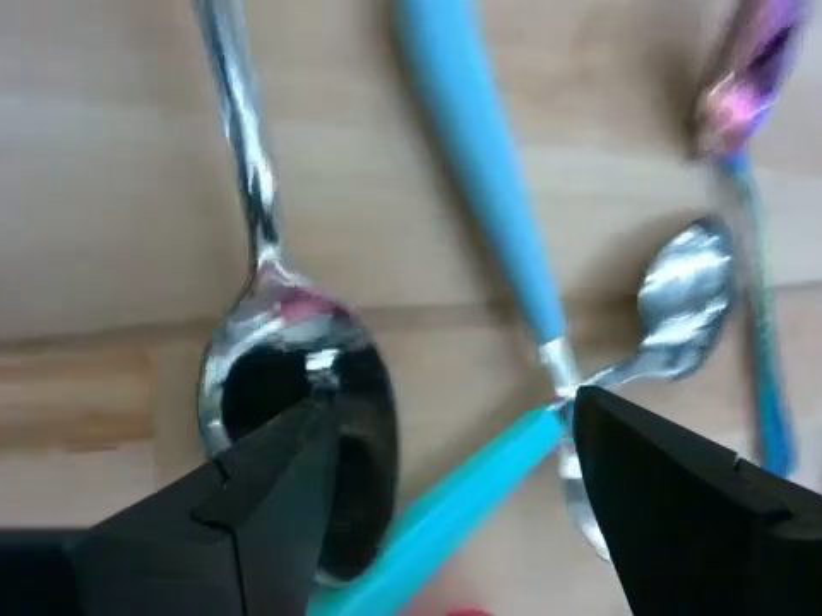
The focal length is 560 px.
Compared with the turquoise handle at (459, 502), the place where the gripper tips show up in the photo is higher.
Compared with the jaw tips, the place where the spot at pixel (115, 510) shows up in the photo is lower.
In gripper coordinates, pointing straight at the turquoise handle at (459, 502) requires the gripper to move down.
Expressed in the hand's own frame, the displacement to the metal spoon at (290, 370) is 3.3 cm to the left, 0.8 cm up and 0.2 cm forward.
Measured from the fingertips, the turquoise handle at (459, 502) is 2.9 cm away.
